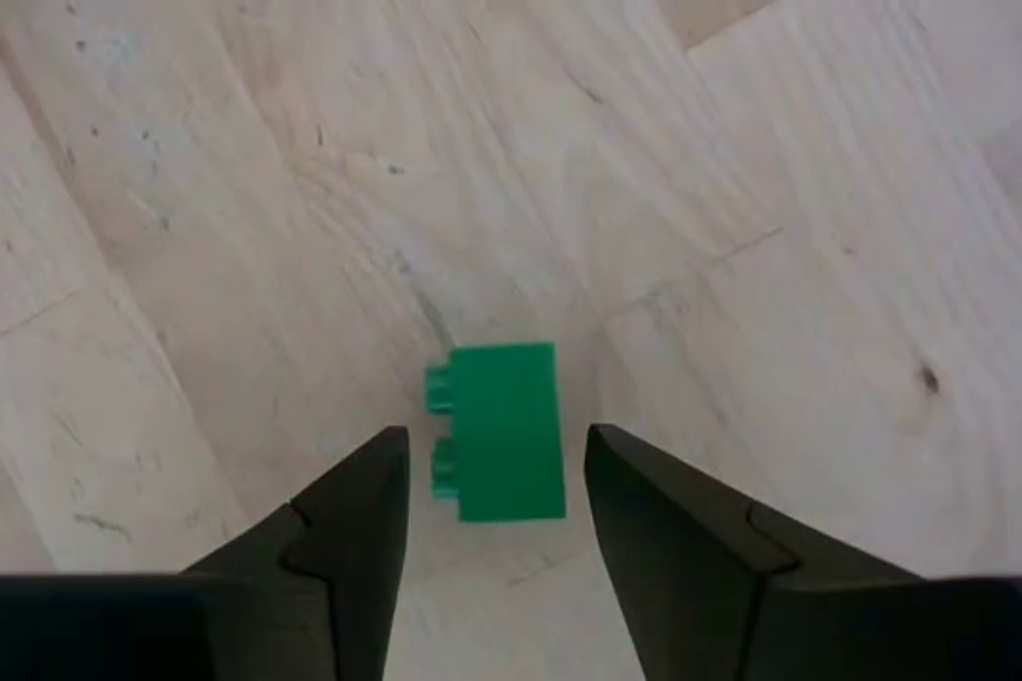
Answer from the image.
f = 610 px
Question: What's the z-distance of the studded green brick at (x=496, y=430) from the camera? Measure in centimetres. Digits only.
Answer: 12

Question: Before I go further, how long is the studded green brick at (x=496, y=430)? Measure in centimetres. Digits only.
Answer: 3

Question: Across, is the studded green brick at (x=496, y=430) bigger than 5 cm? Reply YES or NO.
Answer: NO

